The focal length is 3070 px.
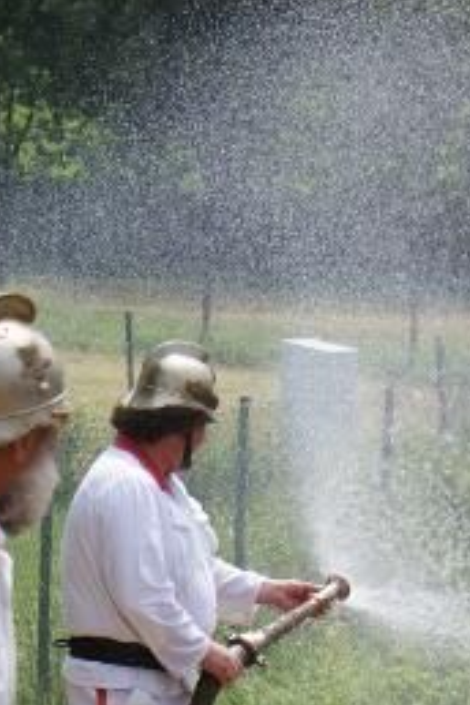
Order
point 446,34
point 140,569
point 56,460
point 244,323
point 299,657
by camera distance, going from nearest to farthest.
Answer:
point 56,460 < point 140,569 < point 299,657 < point 244,323 < point 446,34

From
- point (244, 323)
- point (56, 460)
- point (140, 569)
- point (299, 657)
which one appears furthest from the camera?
point (244, 323)

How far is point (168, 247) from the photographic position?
48.4 m

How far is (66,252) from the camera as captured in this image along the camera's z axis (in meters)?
48.7

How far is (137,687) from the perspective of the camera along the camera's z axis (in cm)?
811

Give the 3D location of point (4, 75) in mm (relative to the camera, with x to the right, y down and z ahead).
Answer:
(-3913, -4700, 52502)

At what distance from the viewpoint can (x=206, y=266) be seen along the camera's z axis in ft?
152

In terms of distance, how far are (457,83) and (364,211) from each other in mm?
2433

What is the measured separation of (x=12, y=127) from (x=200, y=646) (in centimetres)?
4542

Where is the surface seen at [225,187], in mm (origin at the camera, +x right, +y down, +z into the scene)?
(-146, -2568, 47904)

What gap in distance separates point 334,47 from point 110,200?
4.51 metres

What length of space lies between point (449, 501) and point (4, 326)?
11.9 metres

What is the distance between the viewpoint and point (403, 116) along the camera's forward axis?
46699 millimetres

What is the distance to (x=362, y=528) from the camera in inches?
644

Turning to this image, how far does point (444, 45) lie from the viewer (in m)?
46.1

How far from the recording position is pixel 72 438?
736 inches

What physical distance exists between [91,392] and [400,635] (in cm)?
1490

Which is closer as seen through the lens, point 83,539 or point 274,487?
point 83,539

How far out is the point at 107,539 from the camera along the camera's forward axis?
8.00 m

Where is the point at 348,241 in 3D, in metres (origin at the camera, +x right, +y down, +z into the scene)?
(1.84, -1.79, 49.81)

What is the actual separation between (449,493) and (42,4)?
117 feet

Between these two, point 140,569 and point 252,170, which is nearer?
point 140,569

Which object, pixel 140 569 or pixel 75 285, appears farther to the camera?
pixel 75 285
